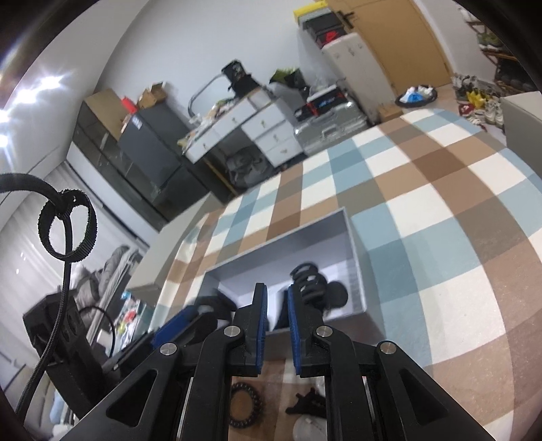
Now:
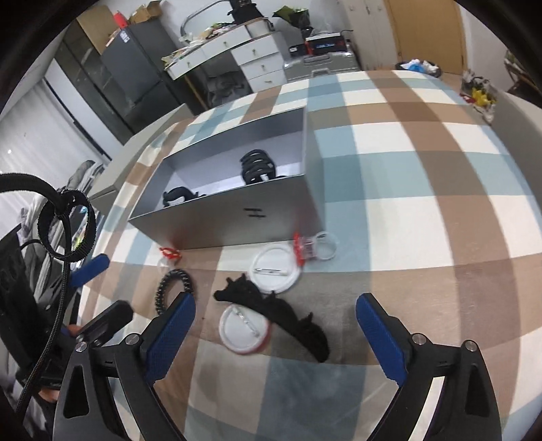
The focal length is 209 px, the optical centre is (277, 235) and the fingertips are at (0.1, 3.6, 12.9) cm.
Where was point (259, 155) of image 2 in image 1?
[310, 270]
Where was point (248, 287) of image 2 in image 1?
[318, 401]
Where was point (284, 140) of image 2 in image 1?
[328, 244]
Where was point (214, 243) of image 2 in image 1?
[276, 357]
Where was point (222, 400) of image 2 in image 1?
out of view
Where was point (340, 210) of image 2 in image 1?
[396, 309]
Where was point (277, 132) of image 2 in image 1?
[320, 238]
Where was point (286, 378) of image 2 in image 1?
out of view
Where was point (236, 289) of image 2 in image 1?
[307, 404]
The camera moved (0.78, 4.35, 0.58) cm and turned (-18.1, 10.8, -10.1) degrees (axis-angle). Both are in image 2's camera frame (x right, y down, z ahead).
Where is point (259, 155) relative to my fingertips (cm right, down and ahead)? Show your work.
Match in image 1: (310, 270)
Lens distortion: too large to triangulate
Depth ≈ 16.6 cm
Right of the camera ≈ -1.5 cm
Down from the camera ≈ -6.7 cm
From the fingertips = (right, down, depth) − fingertips = (-1.5, -6.7, 16.6) − (0.1, 3.6, 12.9) = (-1.6, -10.3, 3.7) cm
Between the fingers? no
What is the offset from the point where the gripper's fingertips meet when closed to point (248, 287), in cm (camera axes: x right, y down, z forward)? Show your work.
Match in image 1: (318, 401)
Lens distortion: too large to triangulate
Depth ≈ 14.2 cm
Right of the camera = (x − centre x) × depth / focal length = (248 − 277) × 14.2 / 209 = -2.0 cm
Down from the camera = (y − centre y) × depth / focal length = (287 − 235) × 14.2 / 209 = 3.5 cm
From the fingertips = (right, down, depth) − fingertips = (-2.0, 3.5, 14.2) − (0.1, 3.6, 12.9) = (-2.1, -0.1, 1.3) cm
Between the fingers? maybe
